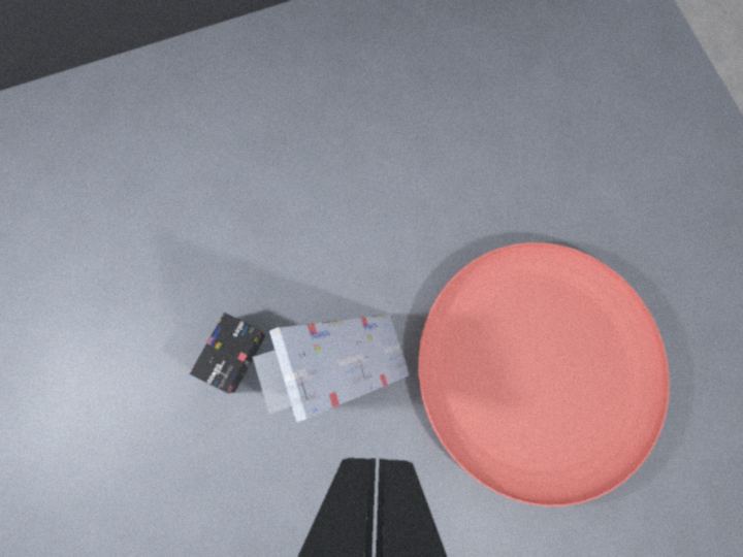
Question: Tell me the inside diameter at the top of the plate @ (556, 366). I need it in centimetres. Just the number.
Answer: 26.3

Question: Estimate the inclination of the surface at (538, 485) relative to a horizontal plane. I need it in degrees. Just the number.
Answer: 27

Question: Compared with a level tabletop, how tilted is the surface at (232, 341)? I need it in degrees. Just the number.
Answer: 0

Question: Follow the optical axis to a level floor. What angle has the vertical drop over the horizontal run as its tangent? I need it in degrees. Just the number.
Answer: 77

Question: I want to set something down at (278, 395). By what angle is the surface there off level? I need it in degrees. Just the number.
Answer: 0

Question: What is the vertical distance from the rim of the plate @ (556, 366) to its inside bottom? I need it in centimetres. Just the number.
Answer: 2.4

